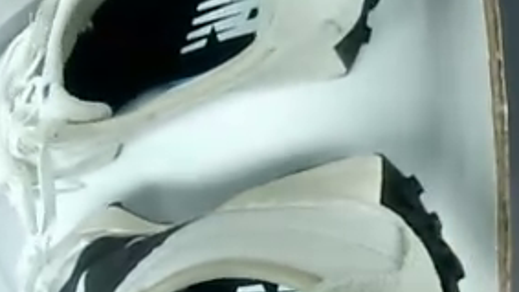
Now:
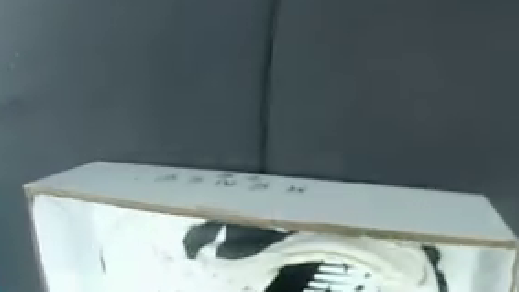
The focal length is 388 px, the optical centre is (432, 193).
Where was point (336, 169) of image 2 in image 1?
out of view
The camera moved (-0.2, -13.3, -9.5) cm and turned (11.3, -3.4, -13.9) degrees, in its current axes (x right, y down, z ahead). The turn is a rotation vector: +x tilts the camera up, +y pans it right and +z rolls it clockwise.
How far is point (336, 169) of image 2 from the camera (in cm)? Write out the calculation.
Same point in image 1: out of view, so can't triangulate
Depth ≈ 29.1 cm
